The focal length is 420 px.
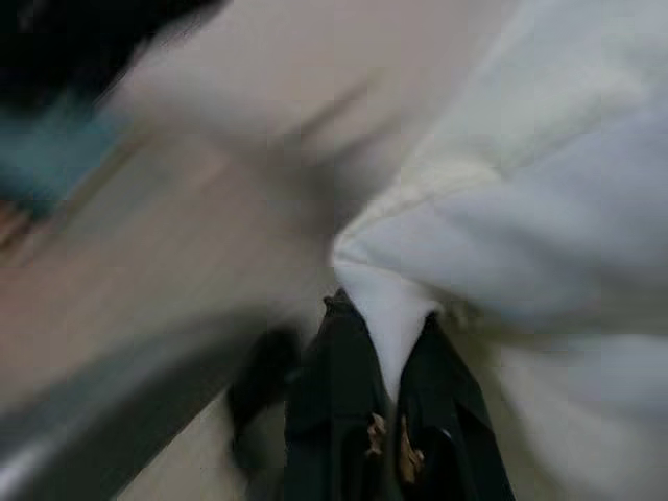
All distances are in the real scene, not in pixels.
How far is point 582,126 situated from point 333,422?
0.06 metres

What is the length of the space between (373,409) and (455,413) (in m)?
0.01

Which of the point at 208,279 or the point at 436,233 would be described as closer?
the point at 436,233

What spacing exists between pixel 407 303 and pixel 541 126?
0.121 ft

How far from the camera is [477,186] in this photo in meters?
0.07

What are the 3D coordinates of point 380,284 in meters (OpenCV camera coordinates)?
(0.008, 0.007, 0.077)

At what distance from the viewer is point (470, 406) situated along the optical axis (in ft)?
0.22

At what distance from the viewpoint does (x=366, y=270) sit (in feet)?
0.26

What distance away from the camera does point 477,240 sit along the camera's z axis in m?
0.07

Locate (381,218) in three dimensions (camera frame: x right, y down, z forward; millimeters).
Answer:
(10, -6, 87)

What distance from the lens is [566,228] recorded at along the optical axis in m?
0.06

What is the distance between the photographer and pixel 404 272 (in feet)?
0.25

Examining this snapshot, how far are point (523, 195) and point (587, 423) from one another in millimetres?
54

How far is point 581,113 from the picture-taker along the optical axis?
0.217ft

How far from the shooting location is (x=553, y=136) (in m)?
0.07

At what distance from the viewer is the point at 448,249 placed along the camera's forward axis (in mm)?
72

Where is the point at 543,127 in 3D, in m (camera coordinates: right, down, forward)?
(0.034, -0.019, 0.069)
